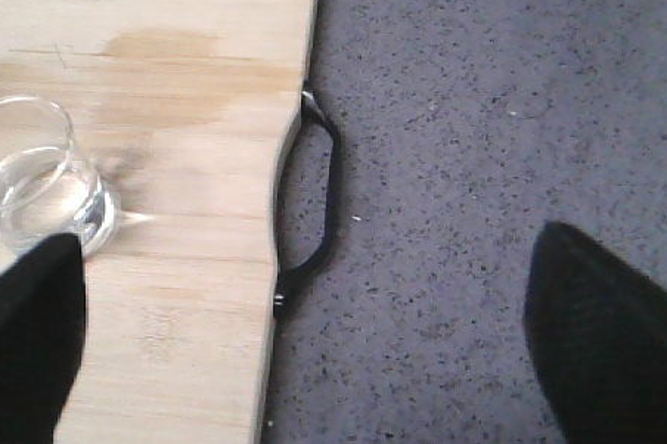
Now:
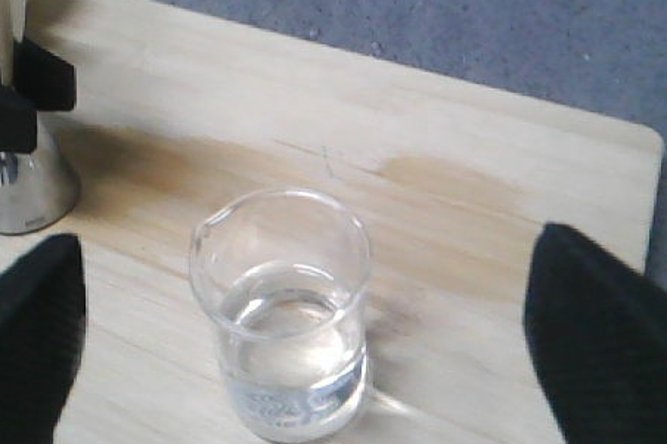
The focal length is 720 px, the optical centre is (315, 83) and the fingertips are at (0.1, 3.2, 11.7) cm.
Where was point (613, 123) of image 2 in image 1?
out of view
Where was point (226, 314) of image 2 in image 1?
out of view
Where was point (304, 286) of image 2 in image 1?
[49, 159]
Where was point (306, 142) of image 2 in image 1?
[39, 44]
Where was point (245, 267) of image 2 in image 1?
out of view
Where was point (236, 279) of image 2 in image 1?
out of view
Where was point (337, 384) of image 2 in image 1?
[86, 214]
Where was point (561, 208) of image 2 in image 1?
[245, 42]
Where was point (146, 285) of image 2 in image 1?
out of view
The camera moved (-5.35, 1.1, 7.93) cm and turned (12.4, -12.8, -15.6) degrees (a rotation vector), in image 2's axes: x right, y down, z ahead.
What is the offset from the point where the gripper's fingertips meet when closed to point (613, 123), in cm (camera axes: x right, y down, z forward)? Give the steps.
Same point in image 1: out of view, so can't triangulate
Depth by eye ≈ 31.5 cm
Right of the camera = (x − centre x) × depth ÷ focal length = (613 − 315) × 31.5 ÷ 720 = 13.0 cm
Down from the camera = (y − centre y) × depth ÷ focal length = (123 − 83) × 31.5 ÷ 720 = 1.8 cm
From the fingertips = (right, down, depth) − fingertips = (13.0, 1.8, 31.5) − (0.1, 3.2, 11.7) = (12.9, -1.4, 19.8) cm
Between the fingers? no
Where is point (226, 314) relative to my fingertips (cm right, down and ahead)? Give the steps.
Same point in image 1: out of view, so can't triangulate
Depth by eye ≈ 21.4 cm
Right of the camera = (x − centre x) × depth ÷ focal length = (226 − 315) × 21.4 ÷ 720 = -2.6 cm
Down from the camera = (y − centre y) × depth ÷ focal length = (314 − 83) × 21.4 ÷ 720 = 6.9 cm
From the fingertips = (right, down, depth) − fingertips = (-2.6, 6.9, 21.4) − (0.1, 3.2, 11.7) = (-2.7, 3.7, 9.7) cm
Between the fingers? no
